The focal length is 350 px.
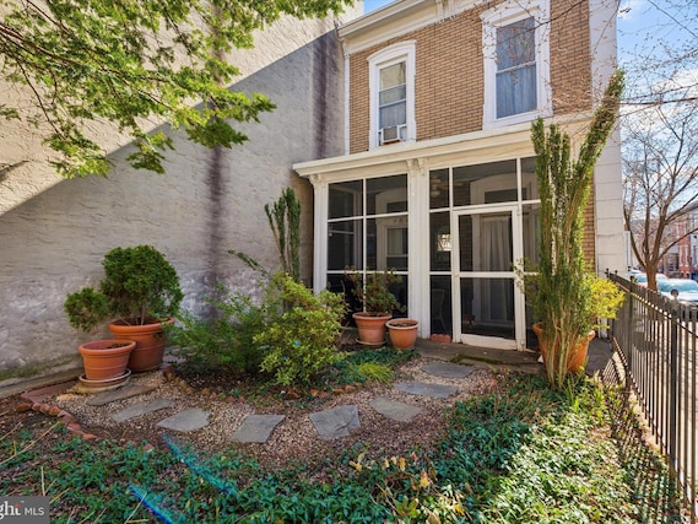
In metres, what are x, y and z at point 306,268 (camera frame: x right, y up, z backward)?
(-0.89, -0.13, -7.32)

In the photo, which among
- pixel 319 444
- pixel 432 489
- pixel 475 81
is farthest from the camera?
pixel 475 81

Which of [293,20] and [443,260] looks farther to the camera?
[293,20]

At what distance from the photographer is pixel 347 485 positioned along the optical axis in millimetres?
2159

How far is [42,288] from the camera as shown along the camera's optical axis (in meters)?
4.05

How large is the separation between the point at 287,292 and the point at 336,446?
180 centimetres

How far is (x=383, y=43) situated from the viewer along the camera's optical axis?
25.9ft

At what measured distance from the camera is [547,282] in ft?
11.9

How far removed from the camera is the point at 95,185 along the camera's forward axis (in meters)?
4.44

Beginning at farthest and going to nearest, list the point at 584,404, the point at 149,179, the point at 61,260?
the point at 149,179, the point at 61,260, the point at 584,404

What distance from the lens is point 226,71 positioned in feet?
12.9

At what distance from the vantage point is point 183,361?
479cm

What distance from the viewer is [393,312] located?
20.7 feet

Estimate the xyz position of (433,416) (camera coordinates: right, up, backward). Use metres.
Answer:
(0.77, -1.40, -3.13)

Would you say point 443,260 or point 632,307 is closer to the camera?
point 632,307

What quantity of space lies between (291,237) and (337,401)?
249cm

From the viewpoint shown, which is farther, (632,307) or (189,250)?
(189,250)

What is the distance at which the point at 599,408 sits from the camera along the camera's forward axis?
3202 millimetres

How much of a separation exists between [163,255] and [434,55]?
6443mm

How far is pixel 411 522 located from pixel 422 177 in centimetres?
504

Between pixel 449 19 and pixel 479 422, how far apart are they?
7.55 m

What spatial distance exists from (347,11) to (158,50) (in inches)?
266

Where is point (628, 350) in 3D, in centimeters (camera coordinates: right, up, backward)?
(306, -97, -373)
